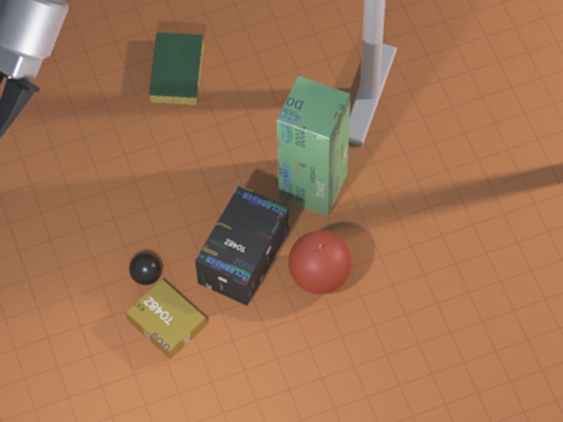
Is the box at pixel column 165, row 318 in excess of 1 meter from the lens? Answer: Yes.
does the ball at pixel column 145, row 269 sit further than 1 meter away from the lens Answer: Yes.
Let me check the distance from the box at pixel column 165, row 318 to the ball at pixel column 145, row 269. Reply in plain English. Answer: I get 0.07 meters.
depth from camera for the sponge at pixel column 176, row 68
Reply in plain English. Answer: Somewhere near 2.50 meters.
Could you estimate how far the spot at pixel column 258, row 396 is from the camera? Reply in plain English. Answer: It's about 2.30 meters away.
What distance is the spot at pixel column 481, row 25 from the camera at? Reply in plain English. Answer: About 2.55 meters from the camera.
